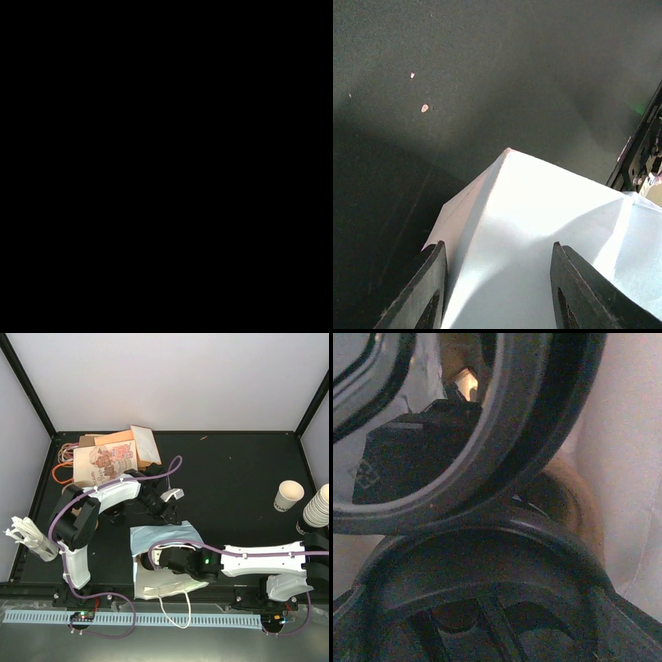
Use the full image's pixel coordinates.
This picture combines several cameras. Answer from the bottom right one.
From this vantage point, how far off is the surface at [642, 442]? Roughly is fine. -> 16 cm.
From this vantage point, how far off is the surface at [624, 555]? Roughly is fine. -> 18 cm.
From this vantage point, how far off is the surface at [528, 544]? Roughly is fine. -> 10 cm.
From this vantage point, how far off is the surface at [391, 520]? Roughly is fine. -> 9 cm.
